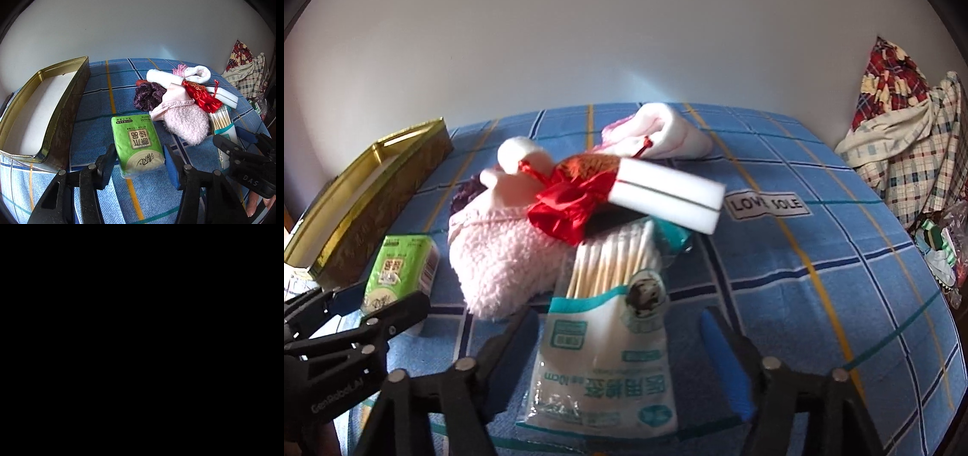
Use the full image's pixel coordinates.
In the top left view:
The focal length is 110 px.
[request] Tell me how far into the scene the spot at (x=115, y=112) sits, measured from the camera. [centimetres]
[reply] About 17.1 centimetres.
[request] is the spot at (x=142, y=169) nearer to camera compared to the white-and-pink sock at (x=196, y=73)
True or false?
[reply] True
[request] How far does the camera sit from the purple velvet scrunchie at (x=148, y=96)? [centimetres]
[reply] I'd estimate 16.3 centimetres.
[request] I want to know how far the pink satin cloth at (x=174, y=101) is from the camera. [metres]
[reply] About 0.140 metres.
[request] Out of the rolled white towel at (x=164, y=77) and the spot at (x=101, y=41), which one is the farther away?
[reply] The spot at (x=101, y=41) sits farther back.
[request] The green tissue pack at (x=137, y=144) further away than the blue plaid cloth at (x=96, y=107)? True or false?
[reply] False
